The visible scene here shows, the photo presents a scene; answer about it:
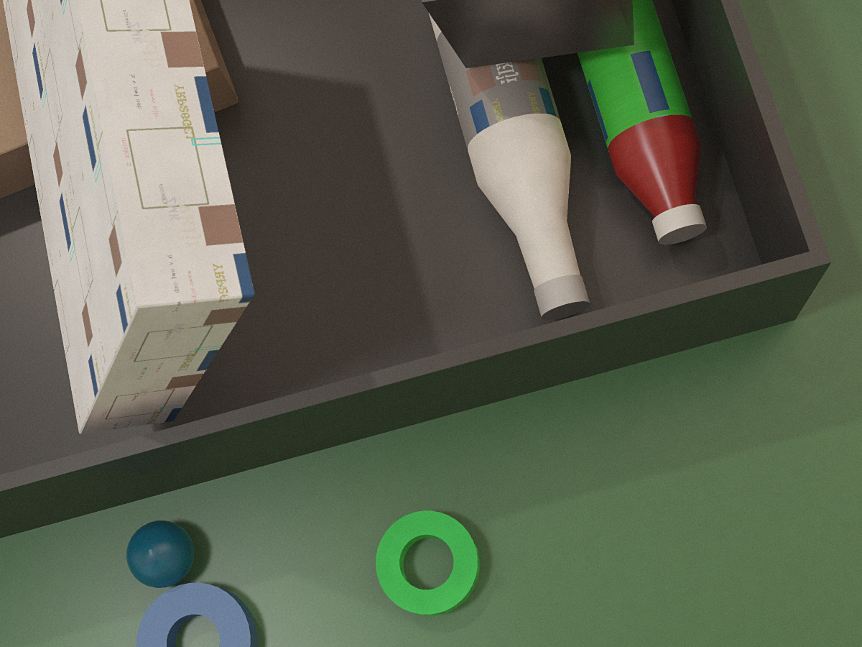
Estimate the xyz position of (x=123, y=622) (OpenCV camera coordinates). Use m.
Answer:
(-0.187, 0.181, 0.816)

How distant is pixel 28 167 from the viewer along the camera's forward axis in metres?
0.87

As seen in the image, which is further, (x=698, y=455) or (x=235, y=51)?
(x=235, y=51)

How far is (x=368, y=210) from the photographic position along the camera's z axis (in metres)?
0.86

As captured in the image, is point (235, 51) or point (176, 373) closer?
point (176, 373)

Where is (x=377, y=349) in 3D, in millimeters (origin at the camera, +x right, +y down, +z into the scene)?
(-33, 16, 840)

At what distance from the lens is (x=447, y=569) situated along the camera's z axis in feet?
2.64

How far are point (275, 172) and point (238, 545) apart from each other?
24.1cm

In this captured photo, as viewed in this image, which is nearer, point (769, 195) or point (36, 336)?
point (769, 195)

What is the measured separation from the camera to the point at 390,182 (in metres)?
0.87

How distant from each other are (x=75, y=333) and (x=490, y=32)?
28.8cm

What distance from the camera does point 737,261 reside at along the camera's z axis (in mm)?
831

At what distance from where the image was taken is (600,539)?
2.625 ft

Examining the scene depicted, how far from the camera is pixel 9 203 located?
891mm

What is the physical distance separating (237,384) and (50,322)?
0.13 metres

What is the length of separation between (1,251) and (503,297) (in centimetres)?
33.1

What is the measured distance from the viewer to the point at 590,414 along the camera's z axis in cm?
81.9
